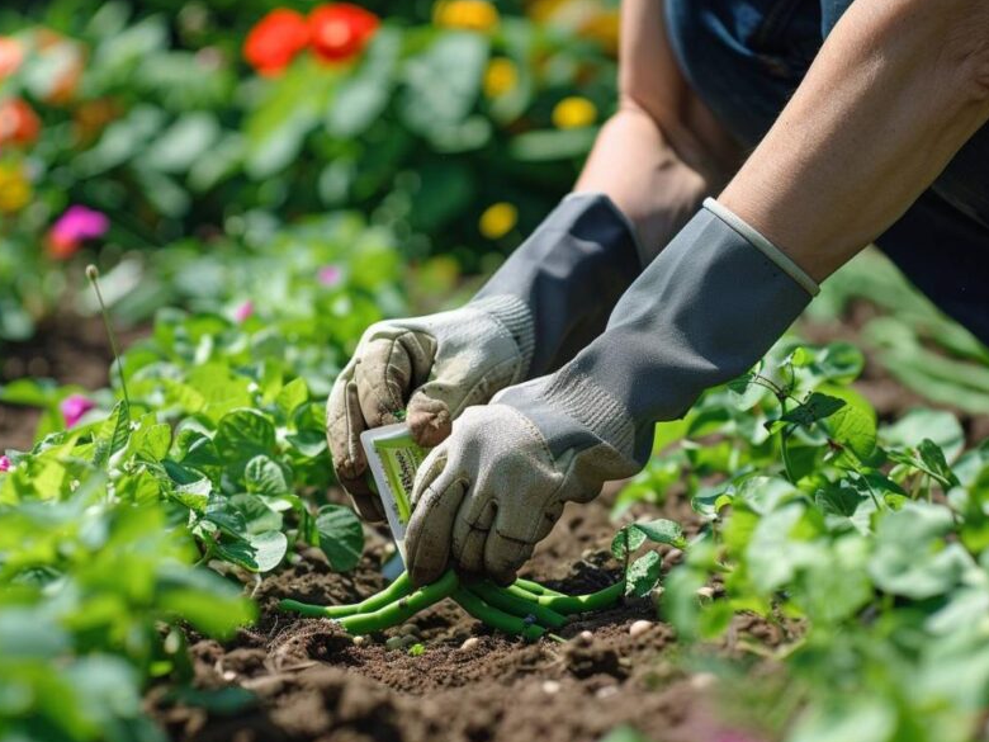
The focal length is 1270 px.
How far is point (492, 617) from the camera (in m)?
1.699
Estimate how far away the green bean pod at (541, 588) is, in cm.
173.3
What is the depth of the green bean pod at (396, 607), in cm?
168.5
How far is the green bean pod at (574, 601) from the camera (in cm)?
168.6
